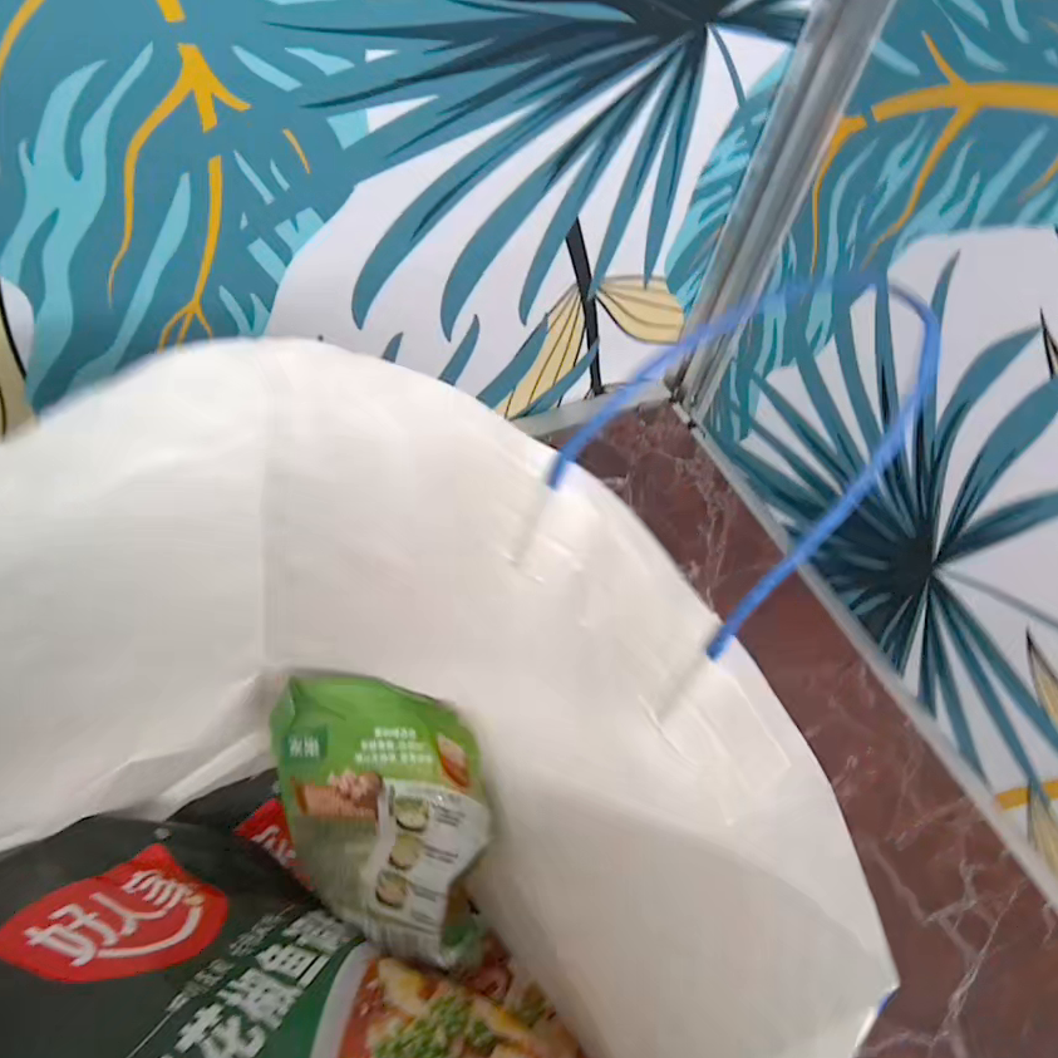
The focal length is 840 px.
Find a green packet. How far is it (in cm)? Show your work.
Location: (378, 753)
Endpoints: (286, 822), (490, 822)
Apparent span = 490 - 286 = 204 px
Actual span ≈ 9.3 cm
Depth = focal length × actual span / apparent span = 840 × 9.3 / 204 = 38.3 cm
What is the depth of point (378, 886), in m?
0.38
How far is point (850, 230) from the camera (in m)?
0.62
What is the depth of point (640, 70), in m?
0.52
